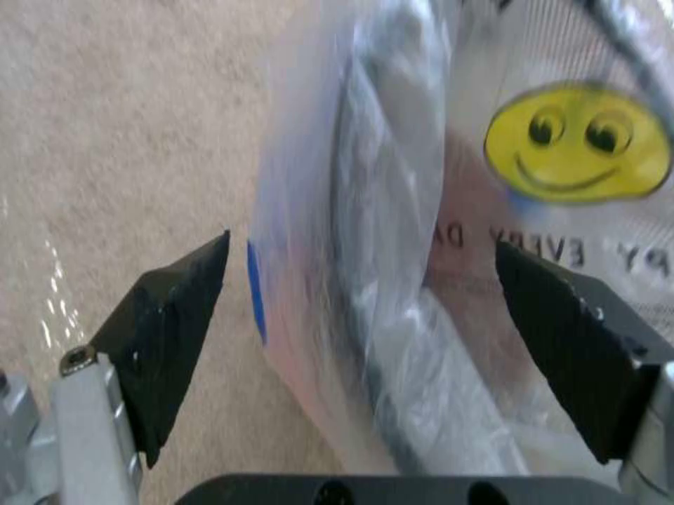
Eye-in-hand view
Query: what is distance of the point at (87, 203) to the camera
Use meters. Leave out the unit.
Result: 0.322
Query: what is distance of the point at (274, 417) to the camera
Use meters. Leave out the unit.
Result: 0.334
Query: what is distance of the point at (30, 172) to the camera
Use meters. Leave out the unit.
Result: 0.312
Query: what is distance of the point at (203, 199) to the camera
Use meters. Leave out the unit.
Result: 0.355
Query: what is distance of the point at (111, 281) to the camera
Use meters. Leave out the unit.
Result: 0.315
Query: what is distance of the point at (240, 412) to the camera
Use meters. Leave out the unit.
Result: 0.326
